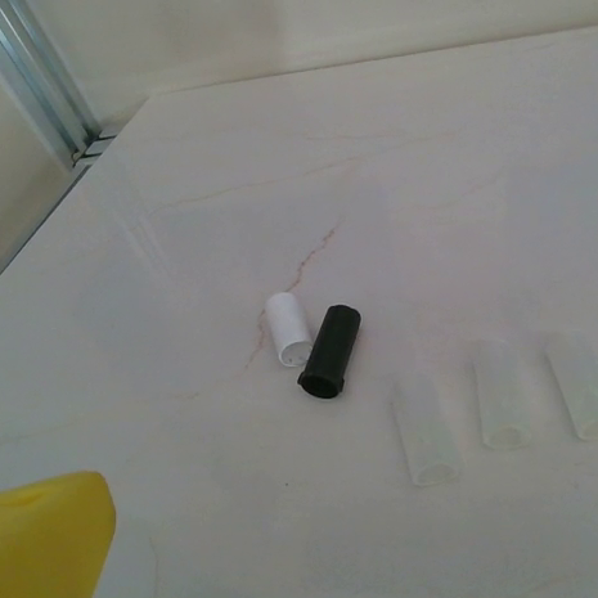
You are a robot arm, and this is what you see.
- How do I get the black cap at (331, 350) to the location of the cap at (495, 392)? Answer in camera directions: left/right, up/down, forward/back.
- 59 mm right / 14 mm down / 12 mm back.
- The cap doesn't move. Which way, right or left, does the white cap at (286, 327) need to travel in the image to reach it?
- Right.
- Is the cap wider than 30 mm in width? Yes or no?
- No.
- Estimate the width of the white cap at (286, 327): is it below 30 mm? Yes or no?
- Yes.
